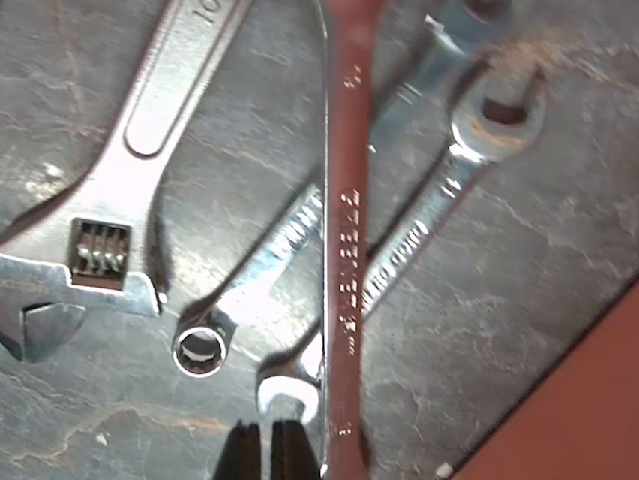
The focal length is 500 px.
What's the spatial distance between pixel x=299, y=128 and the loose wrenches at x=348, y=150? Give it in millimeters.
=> 18 millimetres.
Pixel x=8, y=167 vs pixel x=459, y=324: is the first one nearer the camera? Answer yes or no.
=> Yes.
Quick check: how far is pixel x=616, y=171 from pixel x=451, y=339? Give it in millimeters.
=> 80 millimetres.
